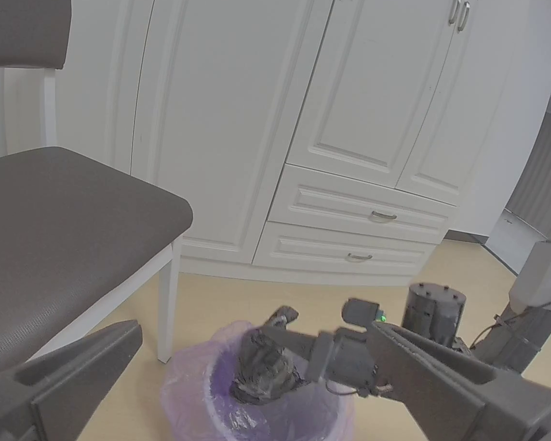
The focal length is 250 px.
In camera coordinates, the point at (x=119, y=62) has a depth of 44 centimeters.
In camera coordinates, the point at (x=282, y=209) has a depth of 74 centimeters.
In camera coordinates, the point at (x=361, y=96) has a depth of 61 centimeters.
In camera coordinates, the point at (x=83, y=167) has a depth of 34 centimeters.
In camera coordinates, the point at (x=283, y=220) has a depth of 76 centimeters.
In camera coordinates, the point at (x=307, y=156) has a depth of 67 centimeters.
